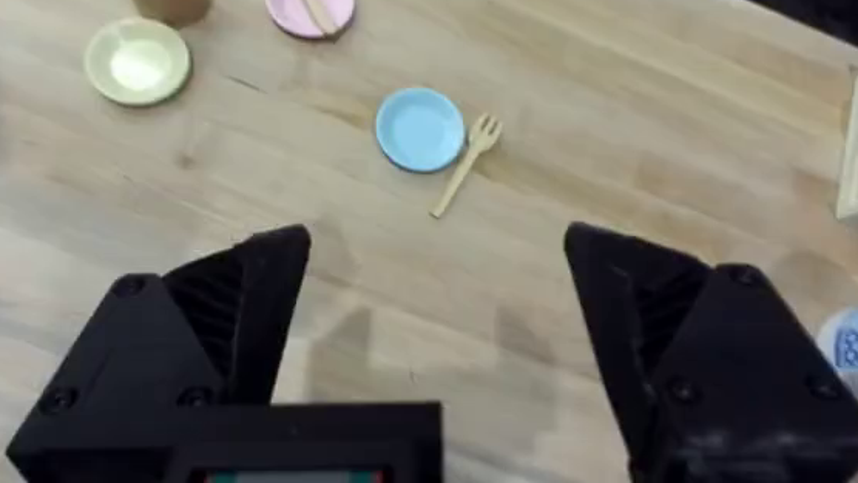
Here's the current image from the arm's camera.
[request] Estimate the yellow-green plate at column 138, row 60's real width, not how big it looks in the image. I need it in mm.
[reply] 83
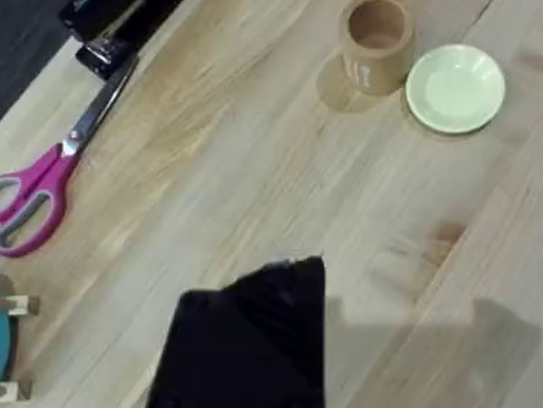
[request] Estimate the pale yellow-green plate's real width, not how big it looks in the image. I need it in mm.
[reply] 78
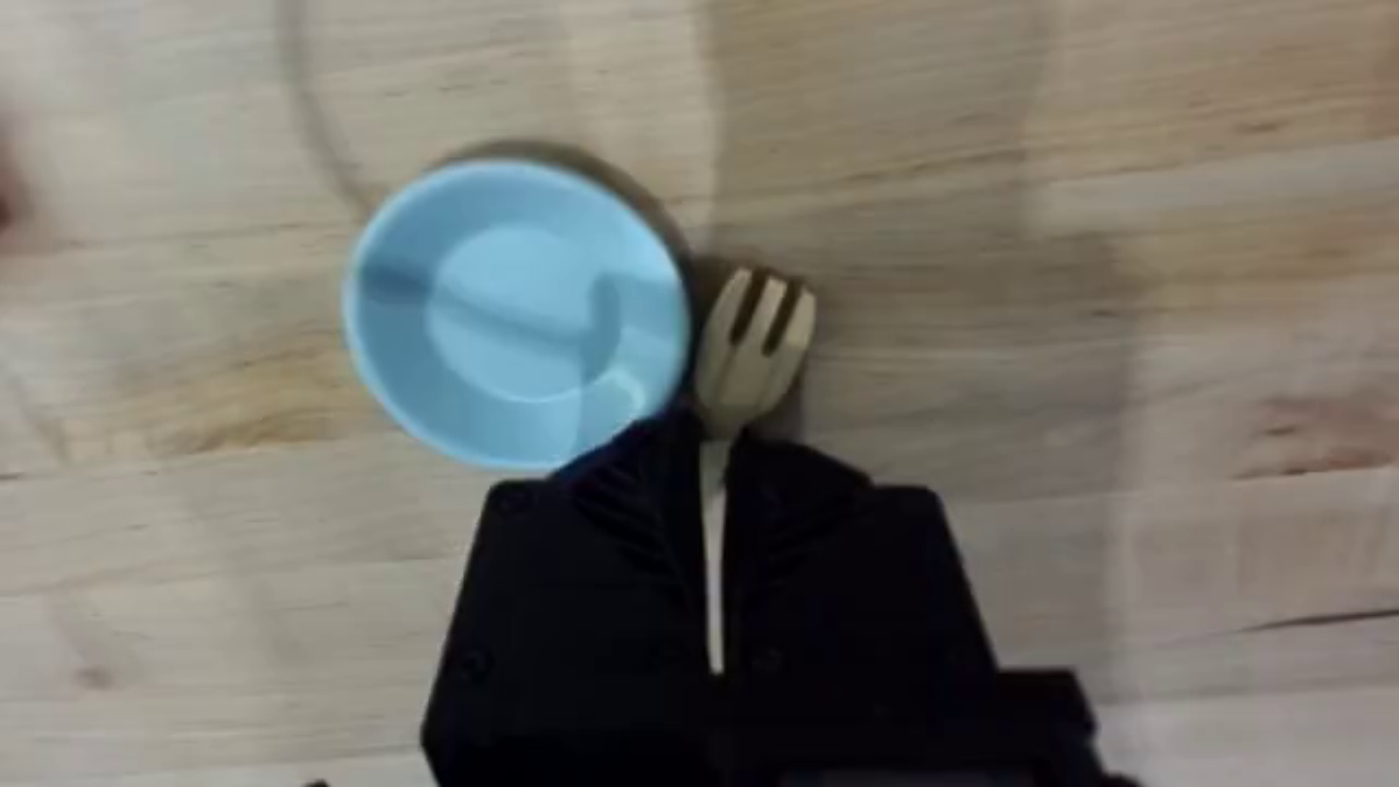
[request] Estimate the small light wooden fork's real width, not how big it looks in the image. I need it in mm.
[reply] 26
